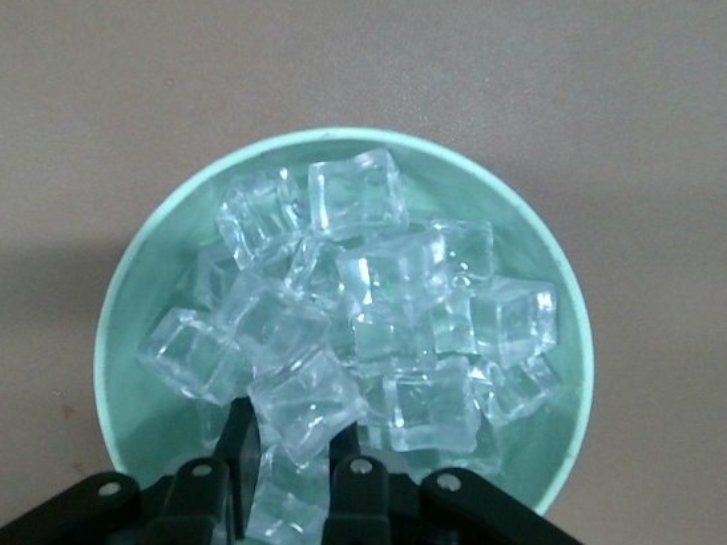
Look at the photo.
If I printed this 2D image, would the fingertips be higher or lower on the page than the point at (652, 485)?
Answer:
Higher.
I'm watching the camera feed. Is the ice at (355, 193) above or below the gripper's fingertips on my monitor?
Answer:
Above.
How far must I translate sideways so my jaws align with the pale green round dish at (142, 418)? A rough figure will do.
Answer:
Left by 0.04 meters.
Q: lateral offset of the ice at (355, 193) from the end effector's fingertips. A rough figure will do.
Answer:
Right by 0.02 meters.
